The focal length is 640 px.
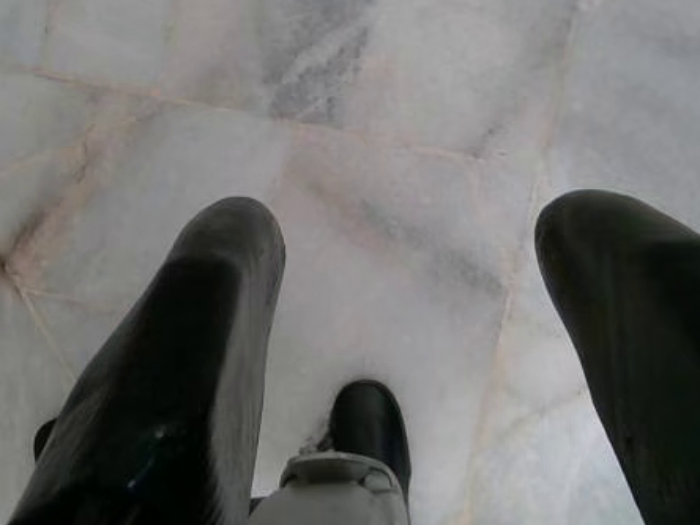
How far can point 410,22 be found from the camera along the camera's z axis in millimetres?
632

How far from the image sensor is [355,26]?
2.081 feet

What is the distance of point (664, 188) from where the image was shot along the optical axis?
0.622 meters

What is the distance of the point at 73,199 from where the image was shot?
65.4 centimetres

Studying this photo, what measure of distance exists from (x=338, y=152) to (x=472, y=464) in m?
0.326

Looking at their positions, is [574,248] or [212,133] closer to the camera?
[574,248]

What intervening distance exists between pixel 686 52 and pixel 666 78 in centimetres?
3.0

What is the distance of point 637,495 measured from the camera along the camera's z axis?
0.083 metres

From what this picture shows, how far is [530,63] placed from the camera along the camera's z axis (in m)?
0.628

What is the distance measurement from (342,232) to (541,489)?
304 millimetres

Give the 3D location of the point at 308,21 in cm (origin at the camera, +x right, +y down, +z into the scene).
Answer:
(-4.3, -24.7, 63.6)

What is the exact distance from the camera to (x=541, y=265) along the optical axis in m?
0.104

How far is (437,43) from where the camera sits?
24.87 inches

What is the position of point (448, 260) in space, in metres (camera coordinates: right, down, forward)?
(0.095, -0.003, 0.630)

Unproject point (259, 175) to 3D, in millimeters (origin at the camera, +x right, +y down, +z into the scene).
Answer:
(-92, -89, 641)

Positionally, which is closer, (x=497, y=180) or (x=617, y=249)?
(x=617, y=249)

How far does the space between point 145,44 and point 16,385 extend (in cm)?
38.1

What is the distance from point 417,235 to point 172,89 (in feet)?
0.962

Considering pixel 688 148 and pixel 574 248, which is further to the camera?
pixel 688 148

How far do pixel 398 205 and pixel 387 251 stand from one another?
4.7cm

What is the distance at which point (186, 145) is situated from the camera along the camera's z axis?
644mm
